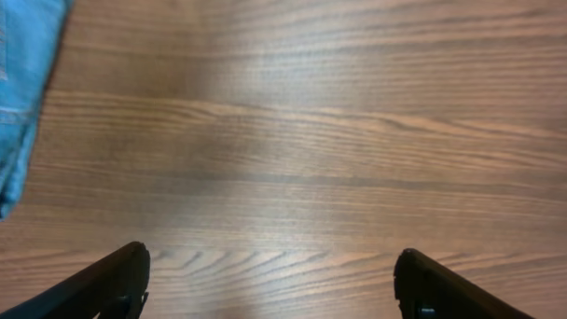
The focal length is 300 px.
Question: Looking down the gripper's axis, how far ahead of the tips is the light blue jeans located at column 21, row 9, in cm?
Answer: about 17.9cm

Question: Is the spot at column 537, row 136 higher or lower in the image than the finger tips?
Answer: higher

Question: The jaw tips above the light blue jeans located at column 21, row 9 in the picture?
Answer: no

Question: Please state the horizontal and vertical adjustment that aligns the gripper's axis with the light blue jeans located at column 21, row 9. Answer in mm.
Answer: 189mm to the left and 69mm up

